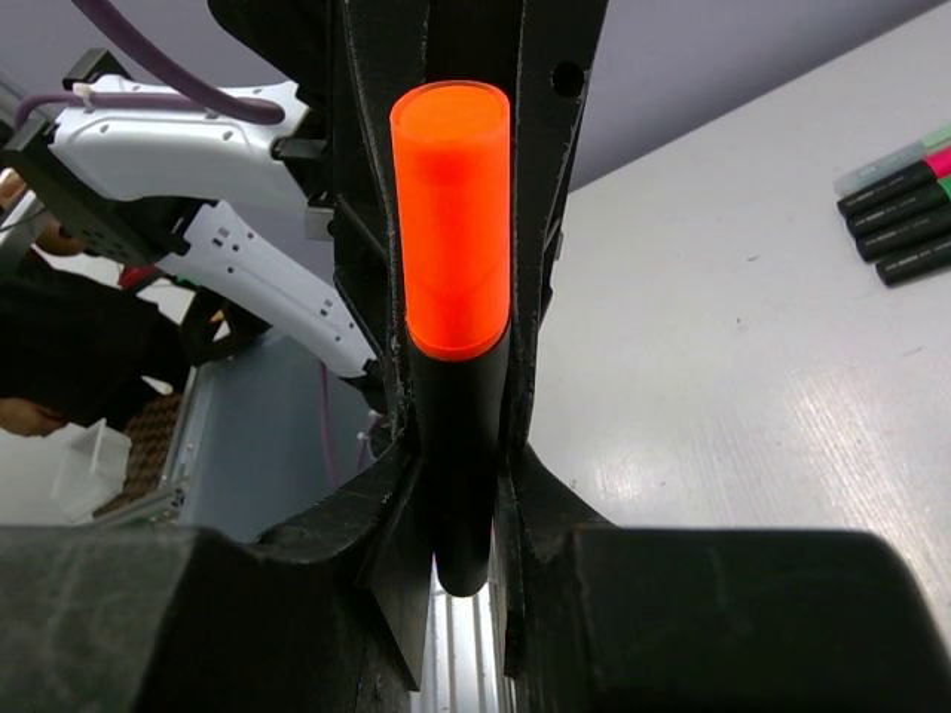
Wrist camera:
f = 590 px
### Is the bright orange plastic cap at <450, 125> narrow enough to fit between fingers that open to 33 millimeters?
Yes.

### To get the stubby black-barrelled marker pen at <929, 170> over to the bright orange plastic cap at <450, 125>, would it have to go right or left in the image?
Left.

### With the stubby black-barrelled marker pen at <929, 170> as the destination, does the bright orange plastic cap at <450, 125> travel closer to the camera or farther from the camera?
Farther.

